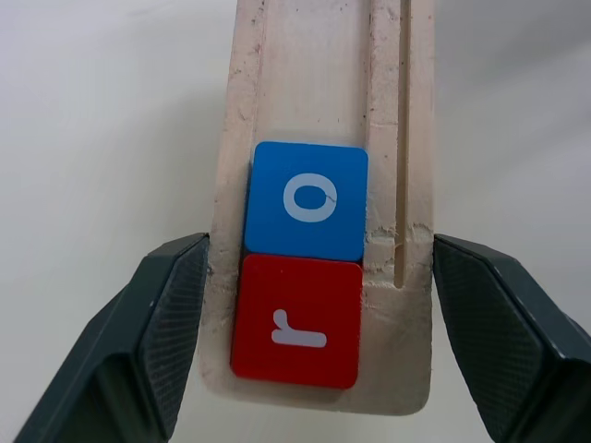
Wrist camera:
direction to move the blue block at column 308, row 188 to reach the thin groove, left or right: right
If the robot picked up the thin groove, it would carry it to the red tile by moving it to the left in the frame.
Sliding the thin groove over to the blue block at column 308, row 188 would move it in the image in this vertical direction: down.
